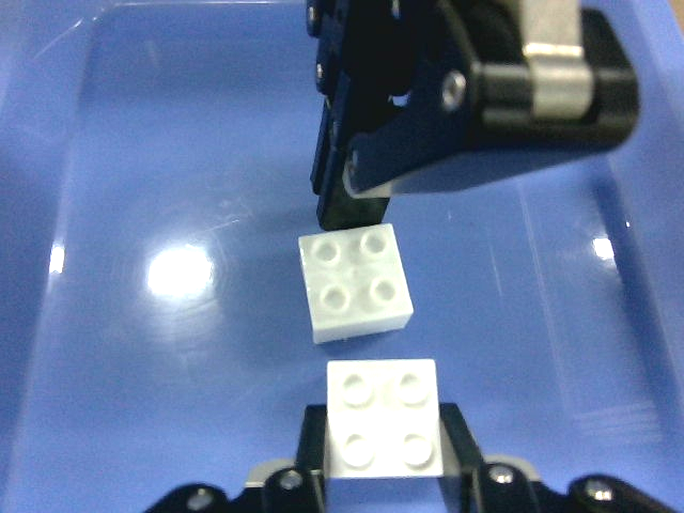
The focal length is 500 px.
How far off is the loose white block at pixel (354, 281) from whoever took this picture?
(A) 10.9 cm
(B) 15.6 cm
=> (B)
